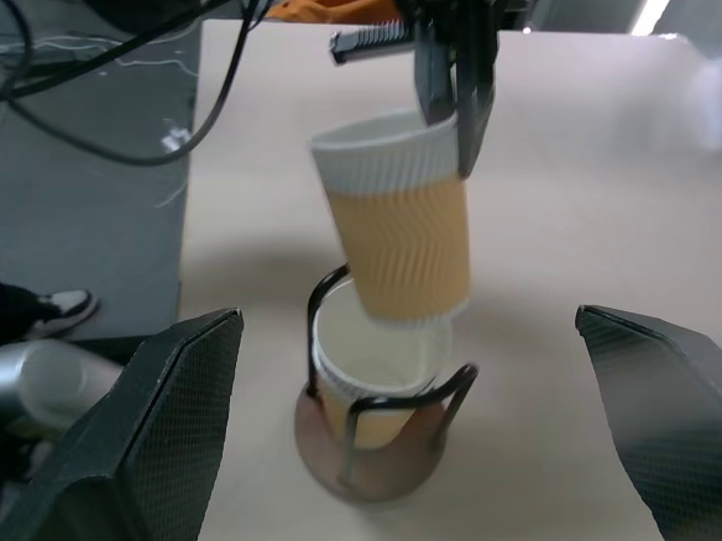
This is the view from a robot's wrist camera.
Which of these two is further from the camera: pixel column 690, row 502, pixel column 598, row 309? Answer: pixel column 598, row 309
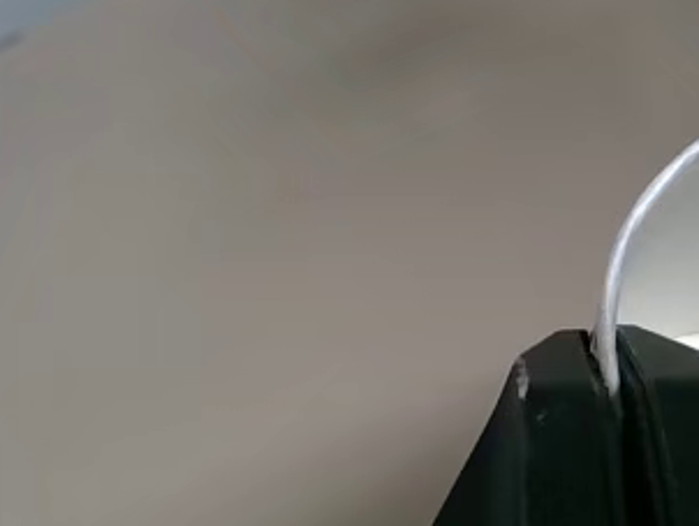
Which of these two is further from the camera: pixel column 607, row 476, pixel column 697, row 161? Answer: pixel column 697, row 161
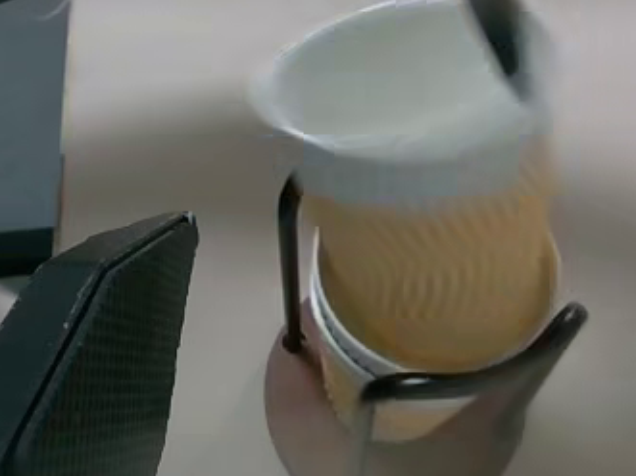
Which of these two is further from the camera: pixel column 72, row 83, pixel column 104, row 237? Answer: pixel column 72, row 83
